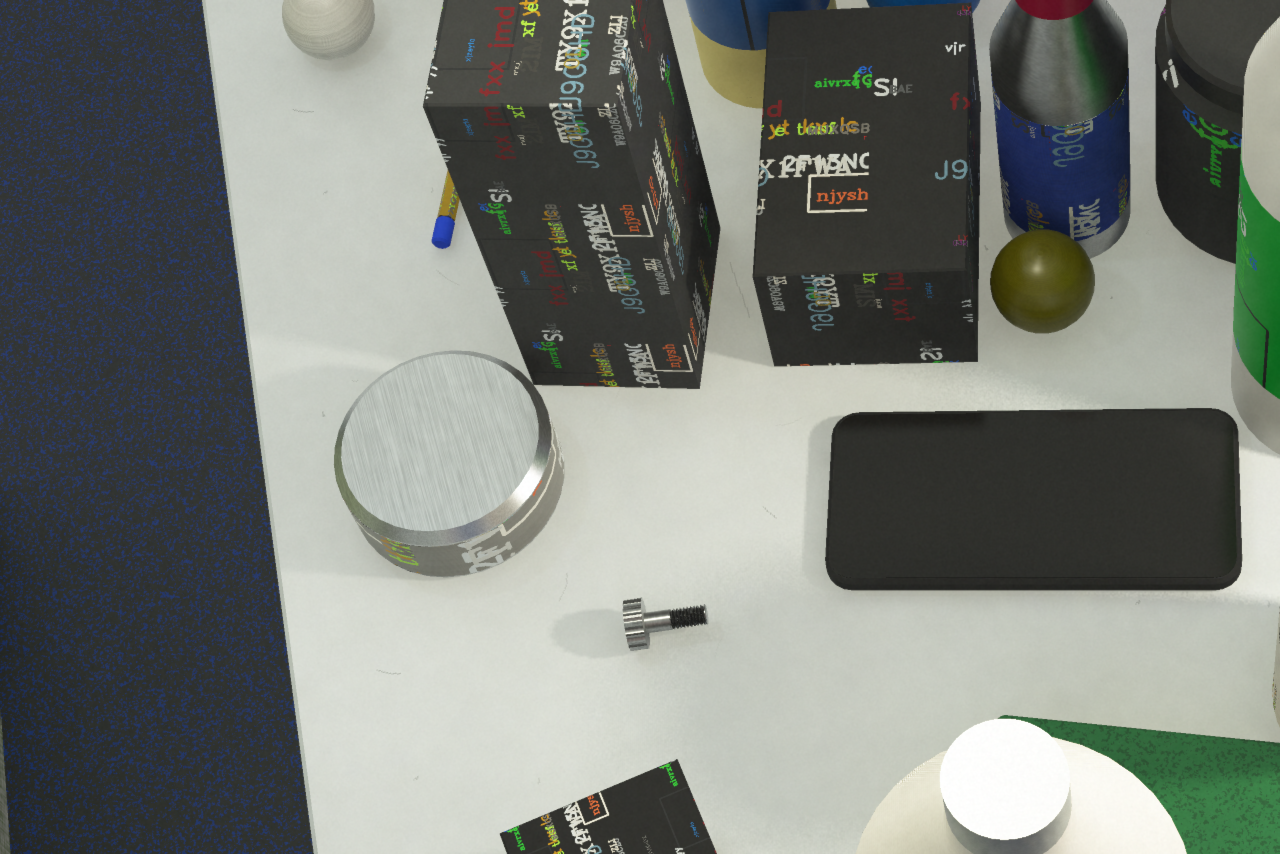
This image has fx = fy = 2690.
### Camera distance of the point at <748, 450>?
Roughly 1.037 metres

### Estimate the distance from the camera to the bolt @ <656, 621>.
Roughly 0.993 metres

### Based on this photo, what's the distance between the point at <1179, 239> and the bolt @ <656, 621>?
Roughly 0.258 metres

